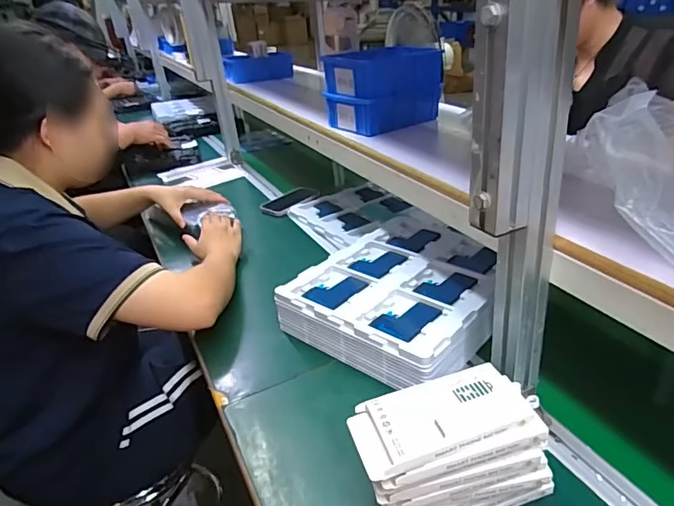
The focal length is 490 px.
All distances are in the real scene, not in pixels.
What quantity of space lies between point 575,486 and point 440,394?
0.613 feet

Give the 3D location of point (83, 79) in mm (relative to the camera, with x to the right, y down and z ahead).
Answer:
(-375, -257, 774)

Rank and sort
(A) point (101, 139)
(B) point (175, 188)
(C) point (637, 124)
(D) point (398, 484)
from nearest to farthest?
(C) point (637, 124) < (D) point (398, 484) < (A) point (101, 139) < (B) point (175, 188)

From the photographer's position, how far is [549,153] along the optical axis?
16.81 inches

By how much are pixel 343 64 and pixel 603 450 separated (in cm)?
68.4

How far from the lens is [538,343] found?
20.73 inches

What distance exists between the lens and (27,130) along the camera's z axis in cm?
76.3

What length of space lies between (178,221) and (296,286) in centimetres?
42.4

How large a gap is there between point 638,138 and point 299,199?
90.3 centimetres

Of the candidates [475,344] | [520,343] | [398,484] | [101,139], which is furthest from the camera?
[101,139]

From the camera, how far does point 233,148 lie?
4.897 ft

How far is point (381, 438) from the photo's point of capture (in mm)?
412

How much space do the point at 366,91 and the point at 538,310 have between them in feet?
1.560

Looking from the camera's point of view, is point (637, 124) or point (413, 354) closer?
point (637, 124)

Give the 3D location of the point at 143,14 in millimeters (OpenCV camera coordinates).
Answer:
(-838, -1039, 2255)

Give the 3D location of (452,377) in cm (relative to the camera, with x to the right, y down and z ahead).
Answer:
(11.2, 12.0, 45.8)

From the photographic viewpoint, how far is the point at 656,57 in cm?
98.4

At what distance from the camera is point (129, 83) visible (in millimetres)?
2468

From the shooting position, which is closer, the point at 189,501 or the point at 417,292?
the point at 417,292

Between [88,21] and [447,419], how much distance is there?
150.9 centimetres

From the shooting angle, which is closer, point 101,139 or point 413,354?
point 413,354

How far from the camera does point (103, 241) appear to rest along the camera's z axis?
0.707m

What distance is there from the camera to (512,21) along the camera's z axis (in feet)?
1.185
